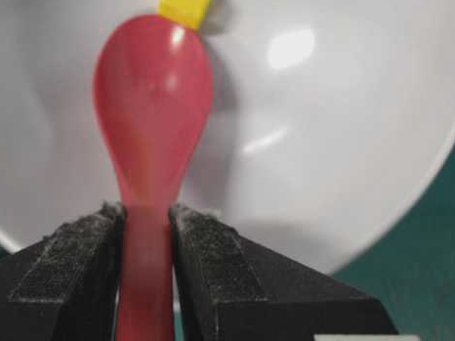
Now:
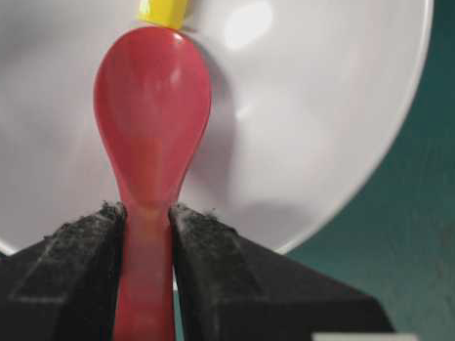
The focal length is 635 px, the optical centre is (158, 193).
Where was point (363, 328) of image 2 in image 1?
on the gripper
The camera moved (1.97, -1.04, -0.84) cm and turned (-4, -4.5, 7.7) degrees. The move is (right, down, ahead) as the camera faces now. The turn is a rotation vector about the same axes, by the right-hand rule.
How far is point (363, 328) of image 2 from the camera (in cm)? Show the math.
Same point in image 1: it moves with the camera, so can't triangulate
Estimated depth ≈ 8.2 cm
